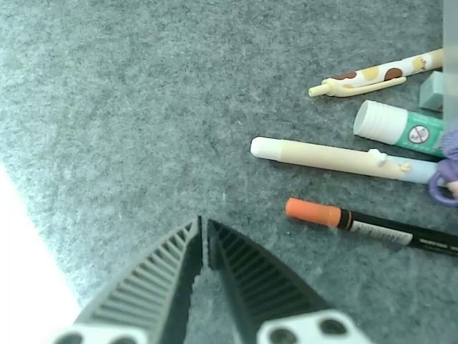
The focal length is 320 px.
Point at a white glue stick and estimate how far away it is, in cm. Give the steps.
Pixel: (388, 125)
Edges: (397, 145), (406, 110)
Apparent size = sqrt((406 - 397)**2 + (145 - 110)**2) = 36 px
Real size ~ 1.9 cm
Distance = focal length * real size / apparent size = 320 * 1.9 / 36 = 16.9 cm
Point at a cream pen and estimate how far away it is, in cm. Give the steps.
Pixel: (373, 163)
Edges: (251, 143), (434, 172)
Apparent size = sqrt((434 - 251)**2 + (172 - 143)**2) = 185 px
Real size ~ 9.7 cm
Distance = focal length * real size / apparent size = 320 * 9.7 / 185 = 16.8 cm
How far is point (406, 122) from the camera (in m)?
0.17
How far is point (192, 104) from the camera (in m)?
0.19
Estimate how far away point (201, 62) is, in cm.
20.5
